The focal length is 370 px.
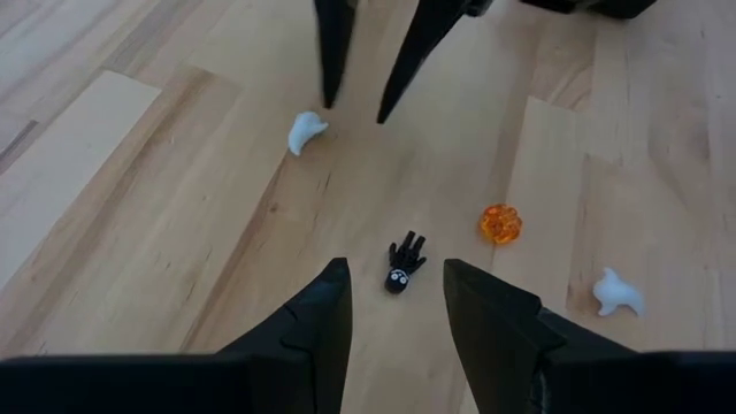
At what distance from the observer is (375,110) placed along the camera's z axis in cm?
25.3

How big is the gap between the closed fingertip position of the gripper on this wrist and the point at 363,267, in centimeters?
10.0

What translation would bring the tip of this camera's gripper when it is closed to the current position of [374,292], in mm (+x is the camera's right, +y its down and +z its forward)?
(-8, 25, 93)

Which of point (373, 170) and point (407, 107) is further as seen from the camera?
point (407, 107)

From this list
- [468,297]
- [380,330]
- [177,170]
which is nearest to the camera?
[468,297]

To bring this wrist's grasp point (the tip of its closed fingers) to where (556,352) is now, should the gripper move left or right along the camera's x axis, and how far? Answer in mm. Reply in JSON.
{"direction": "right", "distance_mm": 18}

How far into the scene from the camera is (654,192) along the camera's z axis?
25.0 cm

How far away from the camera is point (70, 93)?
9.16 inches

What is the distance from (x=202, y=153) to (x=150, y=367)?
0.702 feet

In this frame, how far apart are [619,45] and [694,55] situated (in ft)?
0.22

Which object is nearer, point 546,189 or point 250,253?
point 250,253

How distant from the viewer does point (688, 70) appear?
30.5 centimetres

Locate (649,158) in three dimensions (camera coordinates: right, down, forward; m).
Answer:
(0.198, -0.037, 0.262)

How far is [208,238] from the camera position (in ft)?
0.67

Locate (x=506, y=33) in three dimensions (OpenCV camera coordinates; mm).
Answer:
(110, -143, 299)

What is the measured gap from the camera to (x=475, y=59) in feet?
0.93

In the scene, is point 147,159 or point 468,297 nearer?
point 468,297

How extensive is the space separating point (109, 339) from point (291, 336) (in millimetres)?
169

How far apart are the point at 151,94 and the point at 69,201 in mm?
82

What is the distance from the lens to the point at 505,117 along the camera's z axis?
263 millimetres

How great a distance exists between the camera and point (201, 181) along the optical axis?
218 mm

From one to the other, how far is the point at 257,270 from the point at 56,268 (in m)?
0.10

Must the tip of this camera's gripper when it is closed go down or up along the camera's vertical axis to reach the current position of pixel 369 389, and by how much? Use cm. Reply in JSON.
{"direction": "down", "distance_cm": 6.9}

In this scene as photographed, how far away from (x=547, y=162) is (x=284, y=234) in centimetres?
17.9

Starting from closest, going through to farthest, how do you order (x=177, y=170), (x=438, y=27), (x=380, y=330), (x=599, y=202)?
(x=438, y=27) → (x=380, y=330) → (x=177, y=170) → (x=599, y=202)

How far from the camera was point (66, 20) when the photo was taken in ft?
0.84

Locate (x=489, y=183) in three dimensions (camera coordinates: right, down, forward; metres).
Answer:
(0.076, -0.018, 0.239)
